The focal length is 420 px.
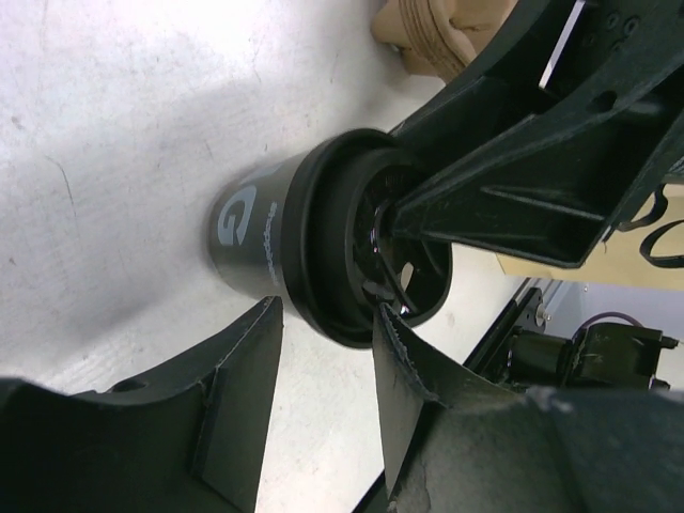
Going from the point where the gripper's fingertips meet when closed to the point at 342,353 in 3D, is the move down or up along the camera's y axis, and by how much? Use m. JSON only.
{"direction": "down", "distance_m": 0.047}

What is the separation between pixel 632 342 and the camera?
15.15 inches

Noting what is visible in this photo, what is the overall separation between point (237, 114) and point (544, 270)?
35.2 cm

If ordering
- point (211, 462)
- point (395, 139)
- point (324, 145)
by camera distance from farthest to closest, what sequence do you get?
point (395, 139)
point (324, 145)
point (211, 462)

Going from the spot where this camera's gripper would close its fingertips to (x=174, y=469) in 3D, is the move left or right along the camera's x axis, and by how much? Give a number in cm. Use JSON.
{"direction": "left", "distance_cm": 1.9}

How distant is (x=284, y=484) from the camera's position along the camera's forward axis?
26.6 centimetres

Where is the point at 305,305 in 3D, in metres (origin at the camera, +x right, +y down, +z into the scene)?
(-0.012, 0.015, 0.142)

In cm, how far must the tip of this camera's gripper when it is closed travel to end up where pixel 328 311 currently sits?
0.3

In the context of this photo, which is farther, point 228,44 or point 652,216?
point 652,216

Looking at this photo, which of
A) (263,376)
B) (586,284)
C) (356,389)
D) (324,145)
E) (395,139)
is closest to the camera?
(263,376)

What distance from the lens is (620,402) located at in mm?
32

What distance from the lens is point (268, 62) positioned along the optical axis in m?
0.239

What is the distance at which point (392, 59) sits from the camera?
311mm

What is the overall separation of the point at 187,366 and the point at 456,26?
31.7cm

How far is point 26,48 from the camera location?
0.163m

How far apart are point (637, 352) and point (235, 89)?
400mm

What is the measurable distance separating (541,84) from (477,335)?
29.3cm

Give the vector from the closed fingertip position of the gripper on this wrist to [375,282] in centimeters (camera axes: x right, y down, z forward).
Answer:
(1.8, -0.9, 0.3)

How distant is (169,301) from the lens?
0.207 m

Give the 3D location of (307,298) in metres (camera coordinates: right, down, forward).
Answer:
(-0.011, 0.012, 0.141)

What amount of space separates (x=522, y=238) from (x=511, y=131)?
0.149 ft

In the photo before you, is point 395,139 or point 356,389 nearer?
point 395,139

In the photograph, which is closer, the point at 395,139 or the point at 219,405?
the point at 219,405

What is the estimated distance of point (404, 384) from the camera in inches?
3.09

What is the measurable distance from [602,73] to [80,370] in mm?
231

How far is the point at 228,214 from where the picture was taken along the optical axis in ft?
0.636

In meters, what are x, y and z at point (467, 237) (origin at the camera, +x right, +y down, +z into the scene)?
(0.051, -0.009, 0.167)
